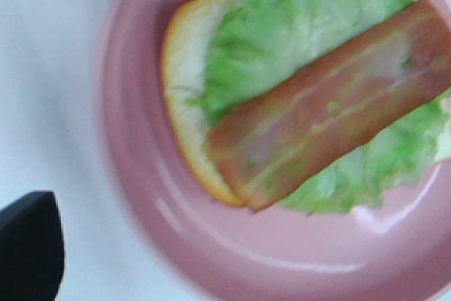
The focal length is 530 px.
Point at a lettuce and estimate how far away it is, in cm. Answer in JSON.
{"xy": [304, 10], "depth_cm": 22.5}
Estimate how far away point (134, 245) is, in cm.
24.3
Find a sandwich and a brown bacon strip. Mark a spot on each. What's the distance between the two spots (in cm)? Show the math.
Sandwich: at (311, 74), depth: about 22.3 cm
Brown bacon strip: at (280, 137), depth: about 21.8 cm
Gap across the image: about 2.9 cm
Depth gap = 22.3 - 21.8 = 0.5 cm
Total distance = sqrt(gap across the image^2 + depth gap^2) = sqrt(2.9^2 + 0.5^2) = 2.9 cm
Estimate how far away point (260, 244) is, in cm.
25.1
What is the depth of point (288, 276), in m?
0.254
